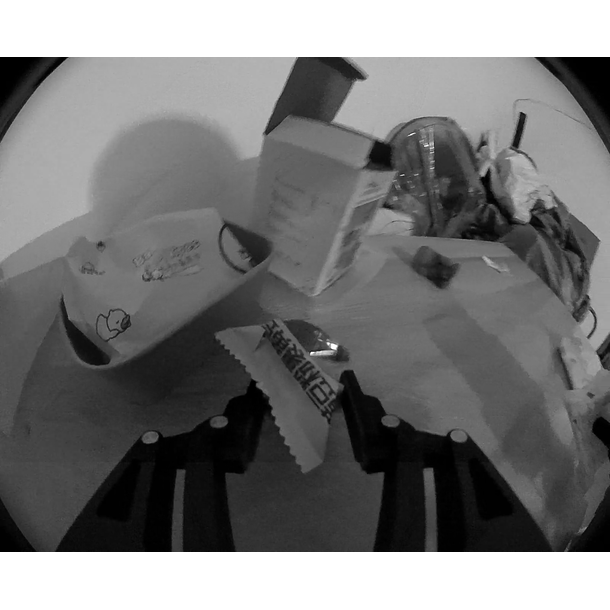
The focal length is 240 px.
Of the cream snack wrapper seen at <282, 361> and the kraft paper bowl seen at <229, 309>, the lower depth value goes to the cream snack wrapper.
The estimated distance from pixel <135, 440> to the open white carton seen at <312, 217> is 20.2 centimetres.
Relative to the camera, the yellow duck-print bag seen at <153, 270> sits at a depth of 11.6 centimetres.
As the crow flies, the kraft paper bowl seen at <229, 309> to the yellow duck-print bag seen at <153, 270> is 5.5 centimetres.
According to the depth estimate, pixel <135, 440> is 10.5 centimetres from the camera.
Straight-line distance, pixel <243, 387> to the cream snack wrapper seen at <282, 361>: 6.7 centimetres.
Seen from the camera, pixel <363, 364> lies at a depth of 17.4 centimetres.
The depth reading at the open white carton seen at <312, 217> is 16.8 centimetres.
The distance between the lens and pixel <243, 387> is 14.9 centimetres.
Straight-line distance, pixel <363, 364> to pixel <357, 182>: 13.3 centimetres.
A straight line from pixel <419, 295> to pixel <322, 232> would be 15.3 centimetres long.
